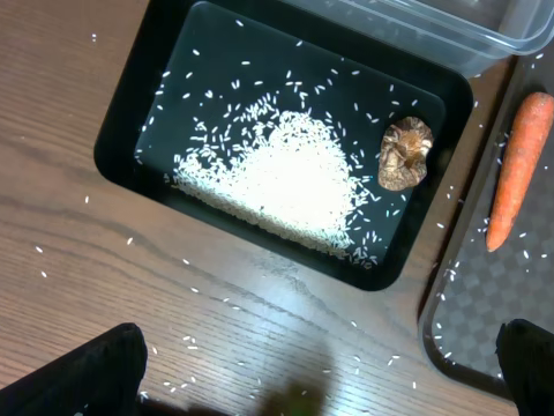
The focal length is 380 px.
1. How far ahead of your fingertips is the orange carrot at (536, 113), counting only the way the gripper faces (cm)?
Approximately 23.2 centimetres.
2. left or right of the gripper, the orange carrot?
Looks like right.
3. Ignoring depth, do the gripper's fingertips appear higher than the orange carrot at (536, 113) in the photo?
No.
